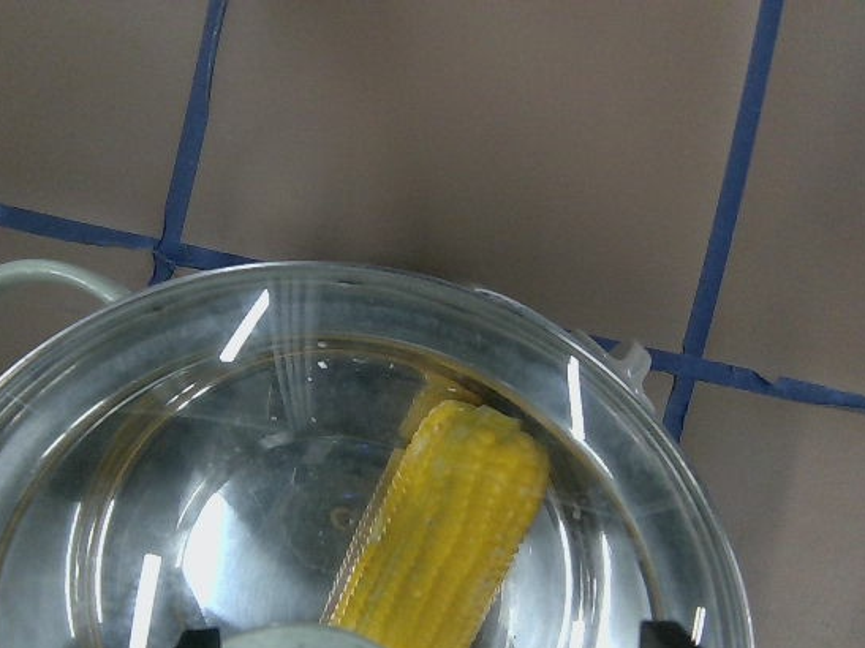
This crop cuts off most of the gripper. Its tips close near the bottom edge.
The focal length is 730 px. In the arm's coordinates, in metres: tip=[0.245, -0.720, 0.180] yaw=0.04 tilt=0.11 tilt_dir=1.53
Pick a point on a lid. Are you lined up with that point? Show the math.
Lid: at (166, 474)
Spot straight below the gripper: (406, 548)
Gap right in the image ~ -0.092 m
Gap up in the image ~ 0.024 m
Image right, in the arm's axes = (cos(yaw), sin(yaw)) = (cos(0.04), sin(0.04)) = (0.999, 0.040)
Image up, in the arm's axes = (-sin(yaw), cos(yaw)) = (-0.040, 0.999)
Move = gap right * image right + gap up * image up = -0.092 * (0.999, 0.040) + 0.024 * (-0.040, 0.999) = (-0.093, 0.020) m
Goal = tip + move = (0.245, -0.720) + (-0.093, 0.020) = (0.152, -0.700) m
Length of the move = sqrt((-0.093)**2 + 0.020**2) = 0.095 m
Lined up (within 0.02 m)? 0.095 >= 0.02, so no
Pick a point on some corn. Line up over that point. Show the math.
Corn: at (437, 541)
Spot straight below the gripper: (406, 548)
Gap right in the image ~ 0.011 m
Gap up in the image ~ 0.004 m
Image right, in the arm's axes = (cos(yaw), sin(yaw)) = (cos(0.04), sin(0.04)) = (0.999, 0.040)
Image up, in the arm's axes = (-sin(yaw), cos(yaw)) = (-0.040, 0.999)
Move = gap right * image right + gap up * image up = 0.011 * (0.999, 0.040) + 0.004 * (-0.040, 0.999) = (0.011, 0.004) m
Goal = tip + move = (0.245, -0.720) + (0.011, 0.004) = (0.256, -0.716) m
Length of the move = sqrt(0.011**2 + 0.004**2) = 0.012 m
Lined up to begin with (within 0.02 m)? 0.012 < 0.02, so yes
